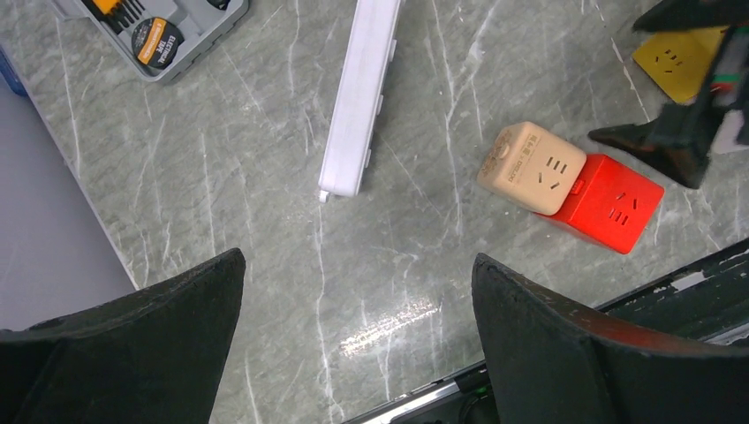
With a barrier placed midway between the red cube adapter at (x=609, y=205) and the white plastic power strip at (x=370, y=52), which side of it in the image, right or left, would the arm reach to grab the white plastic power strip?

Left

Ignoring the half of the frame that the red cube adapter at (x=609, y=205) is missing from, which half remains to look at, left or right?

Right

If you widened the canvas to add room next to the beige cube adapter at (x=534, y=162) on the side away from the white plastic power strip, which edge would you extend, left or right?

Right

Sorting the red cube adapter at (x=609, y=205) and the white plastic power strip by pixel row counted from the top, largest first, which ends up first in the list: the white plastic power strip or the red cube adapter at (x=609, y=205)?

The red cube adapter

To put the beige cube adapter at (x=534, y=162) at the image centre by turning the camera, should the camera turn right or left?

Right

